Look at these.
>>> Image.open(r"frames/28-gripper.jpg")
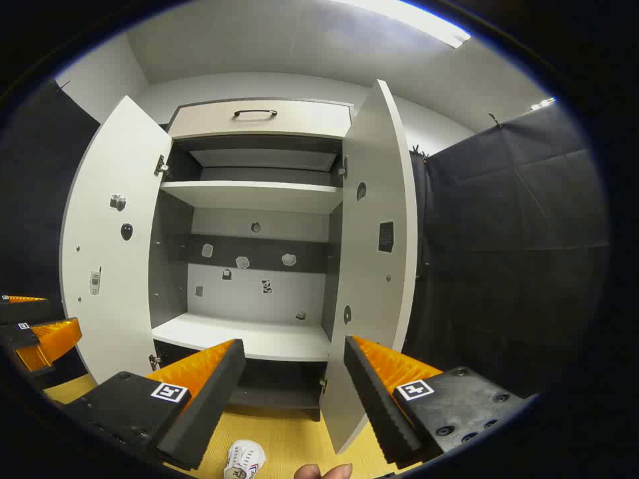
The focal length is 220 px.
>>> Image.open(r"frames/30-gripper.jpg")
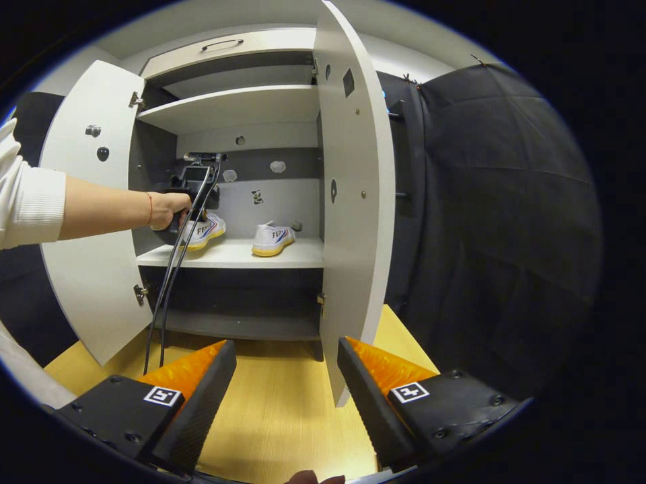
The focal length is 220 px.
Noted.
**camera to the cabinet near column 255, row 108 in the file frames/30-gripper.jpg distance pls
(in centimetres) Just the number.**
44

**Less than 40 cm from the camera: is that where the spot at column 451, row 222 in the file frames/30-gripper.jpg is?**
No

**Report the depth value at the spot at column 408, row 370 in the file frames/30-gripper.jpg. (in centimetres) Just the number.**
9

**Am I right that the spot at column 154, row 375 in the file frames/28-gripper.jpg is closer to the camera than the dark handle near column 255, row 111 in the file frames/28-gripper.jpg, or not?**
Yes

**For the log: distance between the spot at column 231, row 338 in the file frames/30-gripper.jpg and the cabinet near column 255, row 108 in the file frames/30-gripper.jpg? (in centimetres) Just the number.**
67

